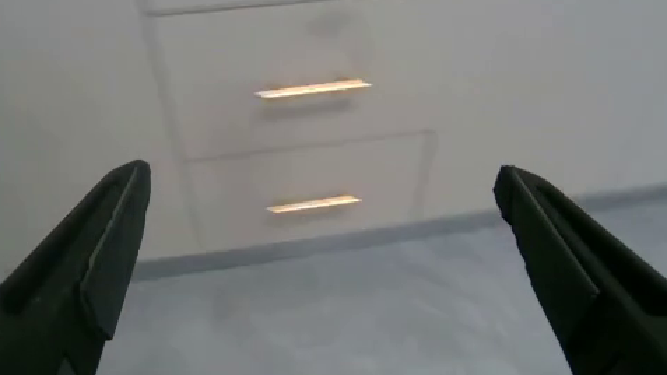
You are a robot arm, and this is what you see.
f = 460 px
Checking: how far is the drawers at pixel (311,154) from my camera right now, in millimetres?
708 millimetres
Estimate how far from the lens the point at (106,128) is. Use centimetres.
59.5 centimetres
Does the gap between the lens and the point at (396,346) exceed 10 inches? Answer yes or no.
yes
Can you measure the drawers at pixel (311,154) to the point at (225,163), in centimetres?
13.1 centimetres
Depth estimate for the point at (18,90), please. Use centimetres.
53.4 centimetres
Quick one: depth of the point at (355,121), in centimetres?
69.0 centimetres
